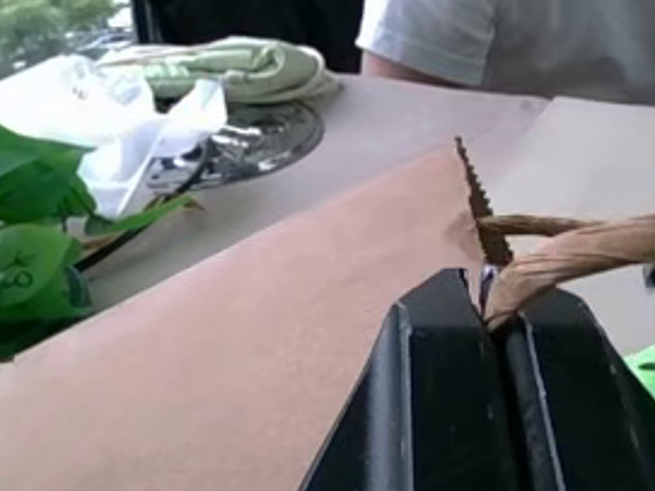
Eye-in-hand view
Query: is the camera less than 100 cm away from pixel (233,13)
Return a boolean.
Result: True
